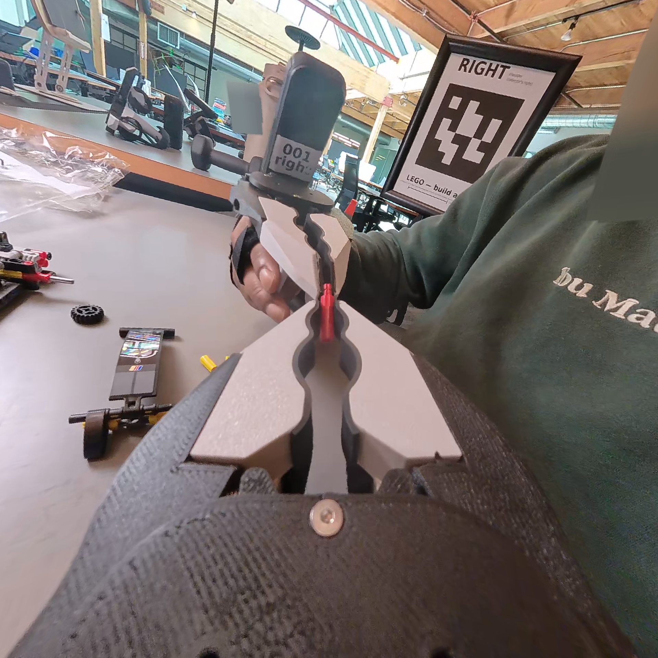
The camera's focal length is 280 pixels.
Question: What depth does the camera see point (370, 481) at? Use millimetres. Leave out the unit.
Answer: 183

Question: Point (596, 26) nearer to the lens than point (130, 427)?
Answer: No.

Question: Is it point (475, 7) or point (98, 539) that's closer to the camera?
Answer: point (98, 539)

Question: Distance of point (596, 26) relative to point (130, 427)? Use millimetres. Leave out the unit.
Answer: 5941

